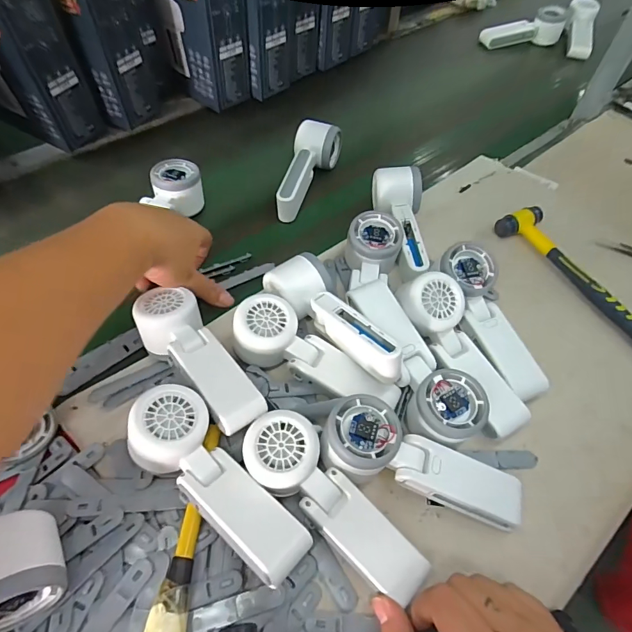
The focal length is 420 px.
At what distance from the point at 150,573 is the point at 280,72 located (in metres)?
0.712

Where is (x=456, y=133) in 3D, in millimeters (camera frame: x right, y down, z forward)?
(228, -295, 682)

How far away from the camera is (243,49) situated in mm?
636

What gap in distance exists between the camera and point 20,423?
22.8 cm

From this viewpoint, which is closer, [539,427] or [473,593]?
[473,593]

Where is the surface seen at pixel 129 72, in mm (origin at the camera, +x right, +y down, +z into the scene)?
(-261, -341, 587)

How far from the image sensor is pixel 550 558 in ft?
1.080

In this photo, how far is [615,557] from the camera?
92.8 centimetres

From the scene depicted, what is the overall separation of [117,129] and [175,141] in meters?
0.085

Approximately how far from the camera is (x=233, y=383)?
344mm

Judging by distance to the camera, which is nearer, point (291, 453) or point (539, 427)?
point (291, 453)

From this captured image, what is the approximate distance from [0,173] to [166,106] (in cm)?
25.6

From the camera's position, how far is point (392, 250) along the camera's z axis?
441 mm

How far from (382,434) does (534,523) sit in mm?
148

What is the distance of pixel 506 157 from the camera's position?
62.8cm

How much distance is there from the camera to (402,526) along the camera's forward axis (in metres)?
0.338

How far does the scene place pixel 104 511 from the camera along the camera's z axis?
311mm

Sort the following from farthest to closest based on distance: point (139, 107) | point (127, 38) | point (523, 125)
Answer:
point (523, 125)
point (139, 107)
point (127, 38)

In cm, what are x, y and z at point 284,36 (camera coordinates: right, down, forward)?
(-4.9, -43.4, 65.5)

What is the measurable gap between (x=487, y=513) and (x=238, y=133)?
61.7 centimetres

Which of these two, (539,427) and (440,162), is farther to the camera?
(440,162)

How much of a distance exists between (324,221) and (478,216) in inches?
7.87

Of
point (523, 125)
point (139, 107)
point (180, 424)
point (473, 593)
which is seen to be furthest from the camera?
point (523, 125)
